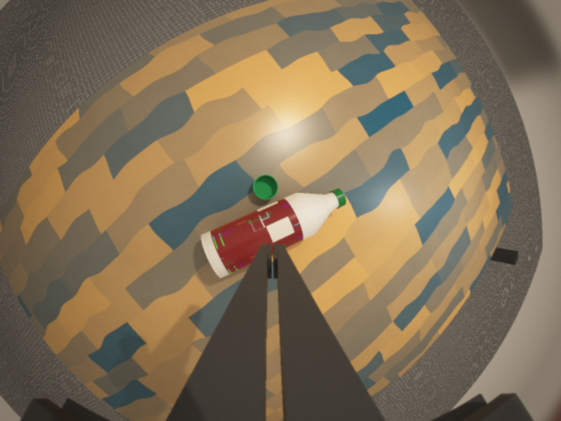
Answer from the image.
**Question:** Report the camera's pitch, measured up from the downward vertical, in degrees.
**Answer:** 13

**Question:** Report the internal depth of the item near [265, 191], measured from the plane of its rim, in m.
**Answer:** 0.018

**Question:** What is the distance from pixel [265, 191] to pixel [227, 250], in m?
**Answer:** 0.119

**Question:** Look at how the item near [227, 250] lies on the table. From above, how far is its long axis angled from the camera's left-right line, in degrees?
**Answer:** 23

